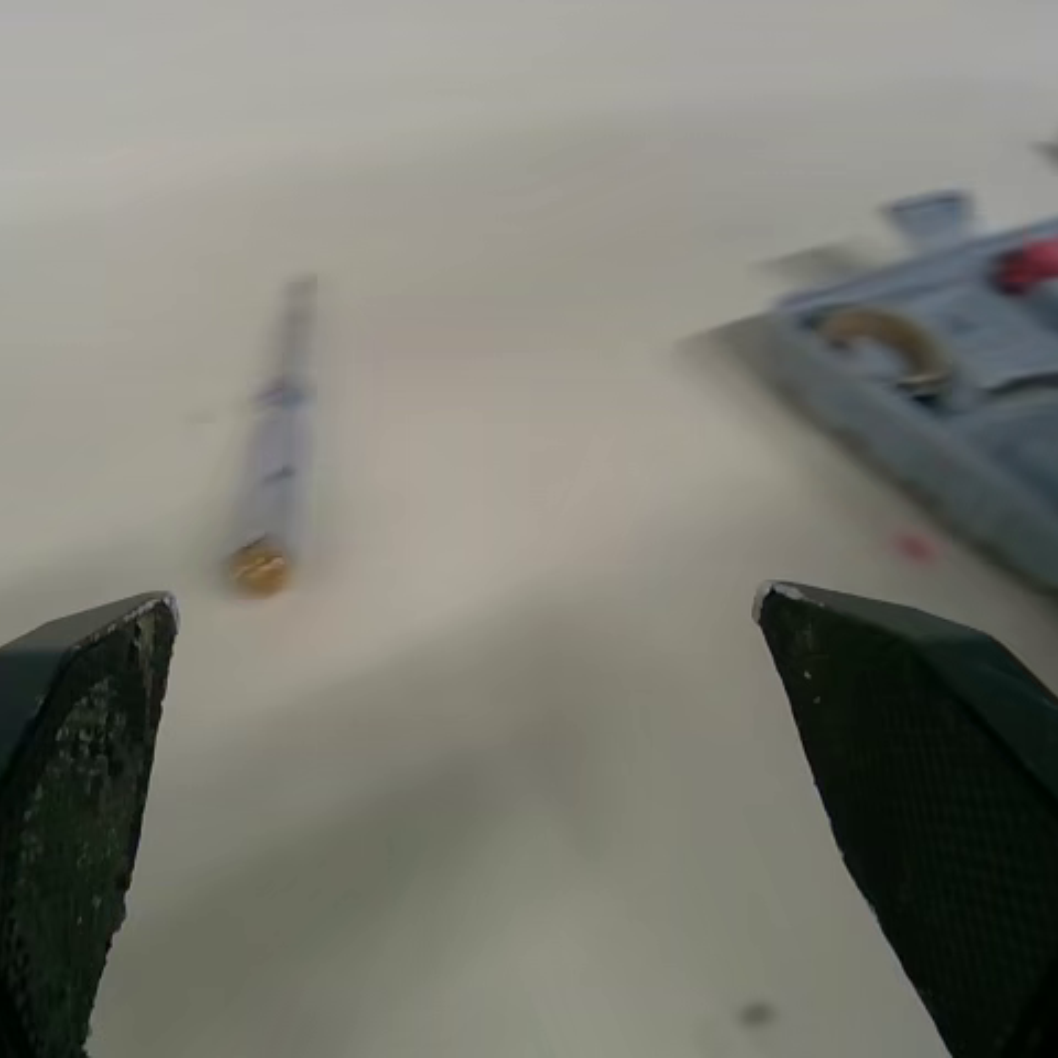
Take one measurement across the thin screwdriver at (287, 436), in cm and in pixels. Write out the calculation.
Actual size ~ 1.4 cm
Edge pixels: (251, 430), (310, 441)
Apparent size = sqrt((310 - 251)**2 + (441 - 430)**2) = 60 px
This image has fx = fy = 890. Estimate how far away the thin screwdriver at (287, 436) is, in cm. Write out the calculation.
Depth = focal length * actual size / apparent size = 890 * 1.4 / 60 = 20.8 cm
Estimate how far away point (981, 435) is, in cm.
23.6
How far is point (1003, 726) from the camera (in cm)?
6.6
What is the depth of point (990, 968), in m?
0.07
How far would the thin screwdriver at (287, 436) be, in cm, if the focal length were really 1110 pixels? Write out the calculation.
Depth = focal length * actual size / apparent size = 1110 * 1.4 / 60 = 25.9 cm
